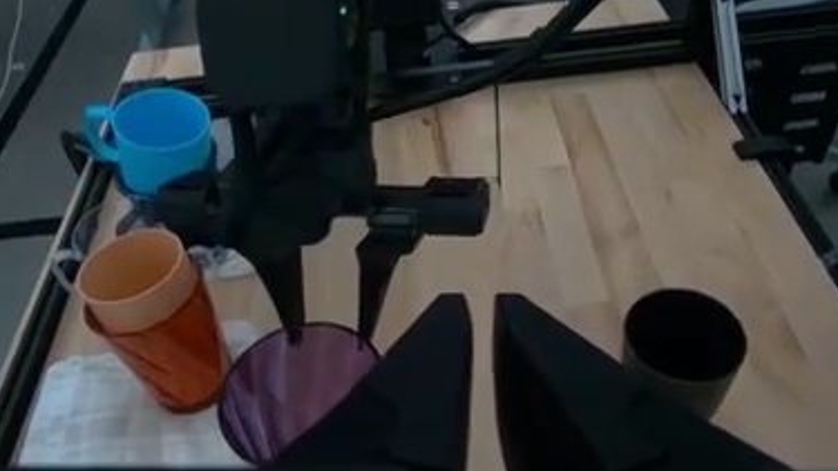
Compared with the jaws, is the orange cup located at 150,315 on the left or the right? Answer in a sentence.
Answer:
The lateral correction needed for the orange cup located at 150,315 is to the left.
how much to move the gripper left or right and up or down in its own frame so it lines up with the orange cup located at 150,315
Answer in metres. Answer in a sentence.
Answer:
In the end effector's frame, pointing the fingers straight at the orange cup located at 150,315 calls for a shift of 0.203 metres to the left and 0.186 metres down.
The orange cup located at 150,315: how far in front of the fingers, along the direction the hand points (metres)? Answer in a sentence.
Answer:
The approach depth from the fingertips to the orange cup located at 150,315 is about 0.350 metres.
